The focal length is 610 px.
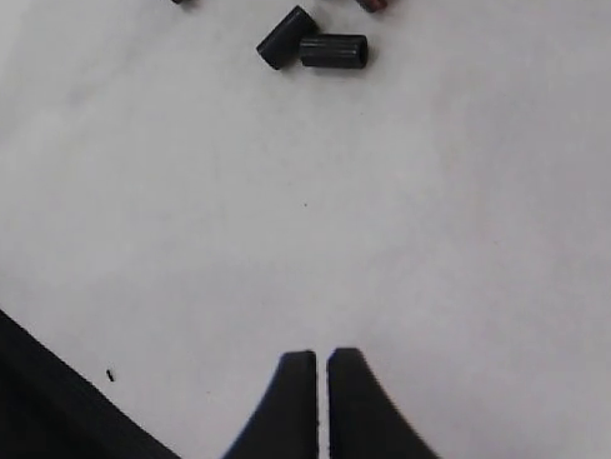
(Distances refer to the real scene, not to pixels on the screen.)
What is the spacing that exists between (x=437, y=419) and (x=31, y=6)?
0.39m

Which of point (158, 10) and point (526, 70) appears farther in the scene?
point (158, 10)

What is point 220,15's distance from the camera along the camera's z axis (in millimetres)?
371

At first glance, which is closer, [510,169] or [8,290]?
[510,169]

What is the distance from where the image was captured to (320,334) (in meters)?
0.33

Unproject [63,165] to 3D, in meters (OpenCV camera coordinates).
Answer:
(-0.165, -0.044, 0.418)

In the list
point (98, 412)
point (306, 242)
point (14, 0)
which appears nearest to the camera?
point (306, 242)

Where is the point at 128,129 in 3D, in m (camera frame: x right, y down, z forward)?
(-0.115, -0.065, 0.396)

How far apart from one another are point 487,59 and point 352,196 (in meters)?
0.10

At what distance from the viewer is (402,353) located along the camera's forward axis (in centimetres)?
30.7

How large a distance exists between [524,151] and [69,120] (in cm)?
29.9

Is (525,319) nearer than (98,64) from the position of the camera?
Yes

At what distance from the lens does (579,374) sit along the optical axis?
0.27 meters

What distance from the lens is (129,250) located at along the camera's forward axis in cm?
38.7

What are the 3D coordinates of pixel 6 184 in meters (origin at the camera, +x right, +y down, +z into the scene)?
(-0.213, -0.032, 0.440)

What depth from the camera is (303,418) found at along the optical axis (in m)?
0.09

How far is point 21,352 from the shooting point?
0.42 metres

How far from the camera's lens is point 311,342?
0.33 meters

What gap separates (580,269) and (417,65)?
12.8 cm

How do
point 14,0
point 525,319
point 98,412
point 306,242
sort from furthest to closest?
1. point 14,0
2. point 98,412
3. point 306,242
4. point 525,319

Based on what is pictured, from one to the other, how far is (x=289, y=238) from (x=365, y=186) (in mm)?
52

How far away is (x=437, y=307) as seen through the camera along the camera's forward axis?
301 millimetres

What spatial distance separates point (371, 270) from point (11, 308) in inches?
10.38
